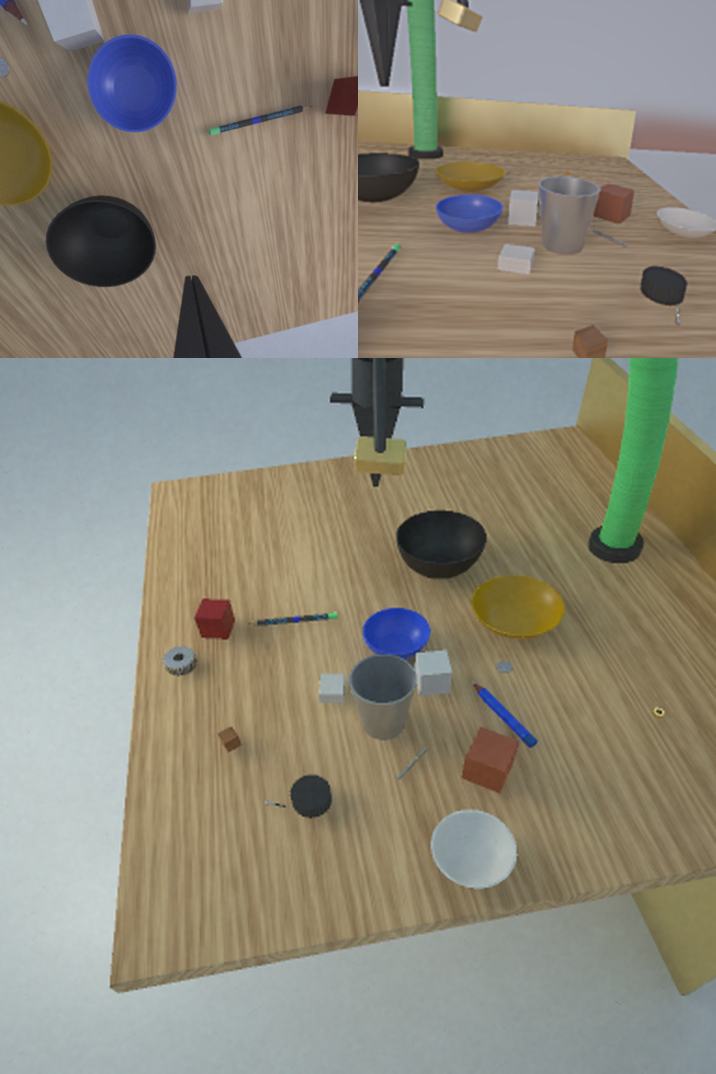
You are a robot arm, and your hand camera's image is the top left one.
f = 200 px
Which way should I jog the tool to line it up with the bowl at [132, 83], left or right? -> left
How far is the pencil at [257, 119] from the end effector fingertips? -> about 24 centimetres
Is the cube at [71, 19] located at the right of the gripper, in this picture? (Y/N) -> N
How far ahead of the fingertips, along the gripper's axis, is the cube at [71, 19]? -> about 16 centimetres
